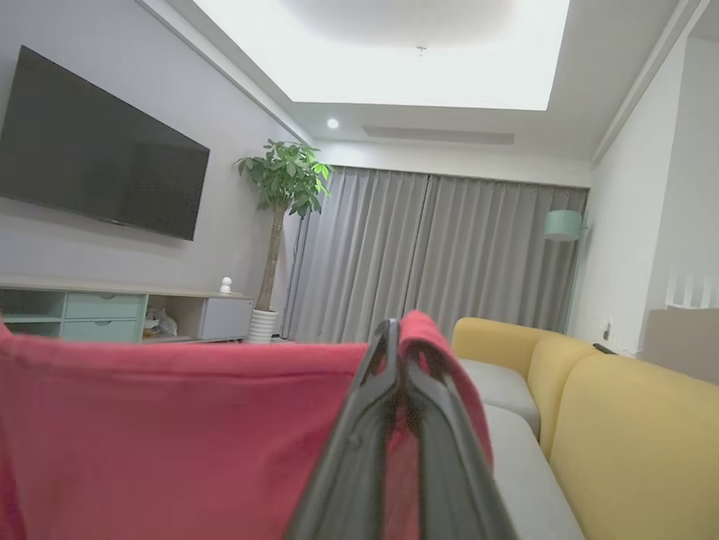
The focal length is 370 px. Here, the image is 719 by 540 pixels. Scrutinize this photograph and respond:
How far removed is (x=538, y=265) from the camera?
3.44 metres

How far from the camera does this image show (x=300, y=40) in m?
2.85

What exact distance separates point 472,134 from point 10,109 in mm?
3225

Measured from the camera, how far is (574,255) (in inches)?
131.76

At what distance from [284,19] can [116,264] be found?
198.6cm

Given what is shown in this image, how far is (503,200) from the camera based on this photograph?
143.44 inches

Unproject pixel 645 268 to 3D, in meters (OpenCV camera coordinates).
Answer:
(1.340, -0.011, 1.588)

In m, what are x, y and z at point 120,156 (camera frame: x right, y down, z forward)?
(-1.430, -0.679, 2.410)

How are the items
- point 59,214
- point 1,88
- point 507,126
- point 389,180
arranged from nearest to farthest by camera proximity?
point 1,88, point 59,214, point 507,126, point 389,180

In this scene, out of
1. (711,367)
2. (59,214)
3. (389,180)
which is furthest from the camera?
(389,180)

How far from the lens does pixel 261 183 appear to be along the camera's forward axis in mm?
3490

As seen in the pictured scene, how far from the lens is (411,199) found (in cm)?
397.3

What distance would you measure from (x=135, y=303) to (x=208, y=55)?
6.279 ft

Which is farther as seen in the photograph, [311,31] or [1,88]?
[311,31]

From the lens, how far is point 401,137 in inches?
156.44

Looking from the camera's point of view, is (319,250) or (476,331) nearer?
(476,331)

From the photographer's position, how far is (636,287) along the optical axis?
1.66 meters

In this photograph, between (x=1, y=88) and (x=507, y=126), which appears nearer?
(x=1, y=88)

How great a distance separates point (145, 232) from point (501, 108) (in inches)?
111.47

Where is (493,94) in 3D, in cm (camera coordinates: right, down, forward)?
(104.0, -135.2, 284.7)

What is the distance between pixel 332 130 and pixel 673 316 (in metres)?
3.71

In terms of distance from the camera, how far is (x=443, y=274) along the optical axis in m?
3.75

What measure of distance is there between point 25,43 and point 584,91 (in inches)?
129.38
